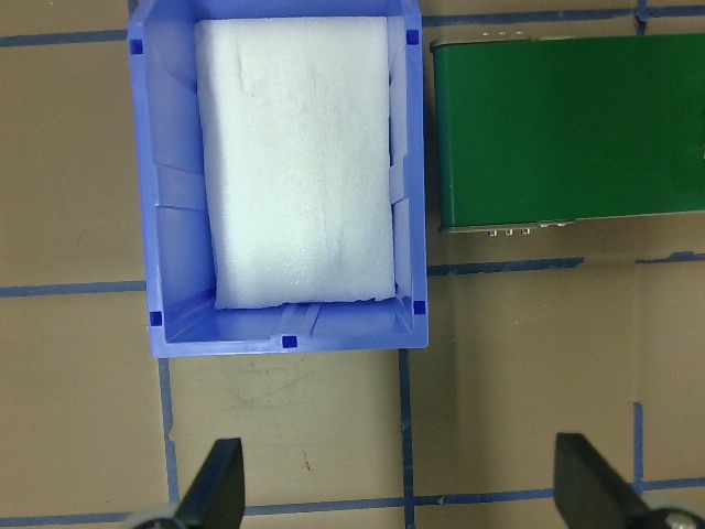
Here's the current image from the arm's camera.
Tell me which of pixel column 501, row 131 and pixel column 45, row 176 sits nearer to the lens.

pixel column 501, row 131

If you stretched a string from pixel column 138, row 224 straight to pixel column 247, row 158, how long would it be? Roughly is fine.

13 cm

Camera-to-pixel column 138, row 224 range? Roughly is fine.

50 cm

